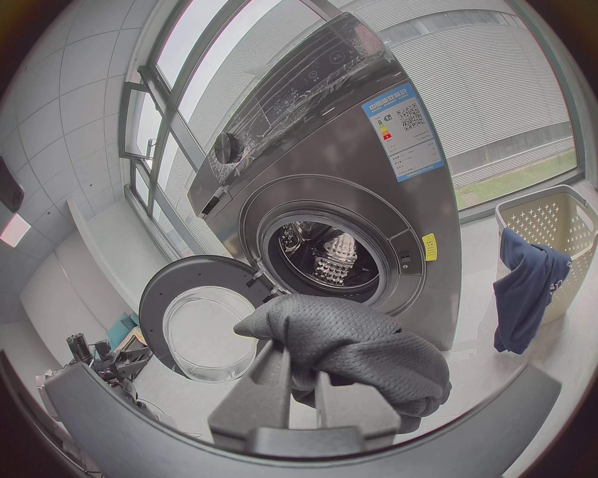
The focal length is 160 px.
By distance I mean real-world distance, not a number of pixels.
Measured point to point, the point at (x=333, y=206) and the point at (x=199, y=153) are 159.1 centimeters apart.
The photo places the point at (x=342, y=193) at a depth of 24.1 centimeters.
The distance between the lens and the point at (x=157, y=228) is 278.9 centimeters.
